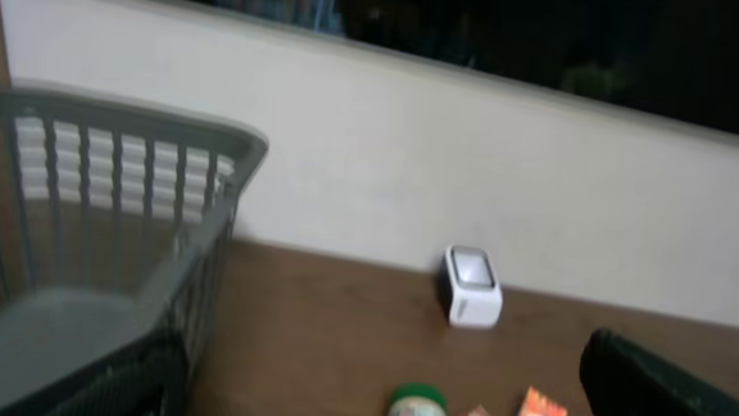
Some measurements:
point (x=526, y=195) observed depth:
30 in.
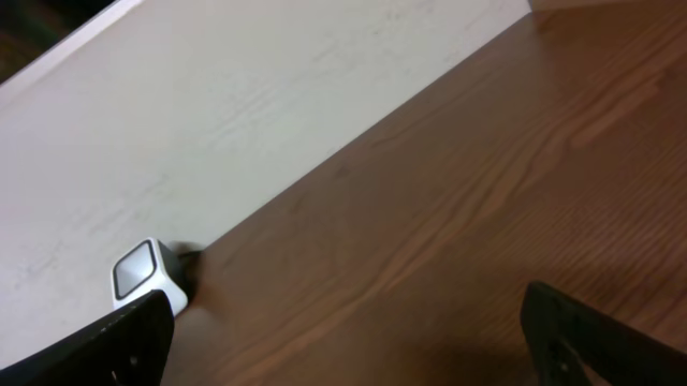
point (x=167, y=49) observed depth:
20 in.
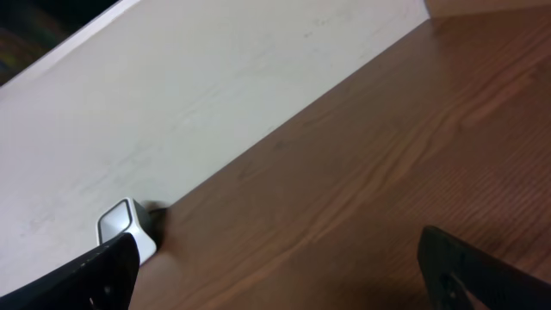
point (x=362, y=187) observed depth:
14 in.
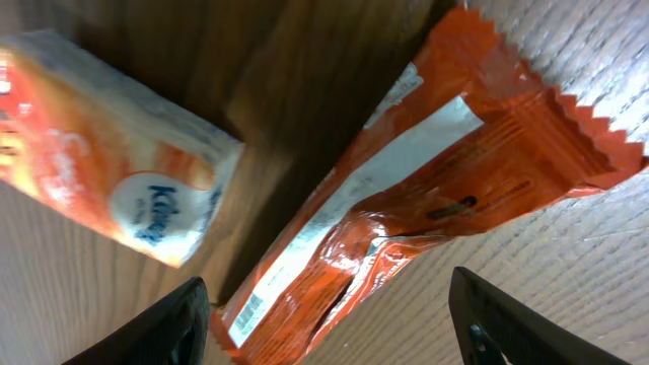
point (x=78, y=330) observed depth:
10 in.
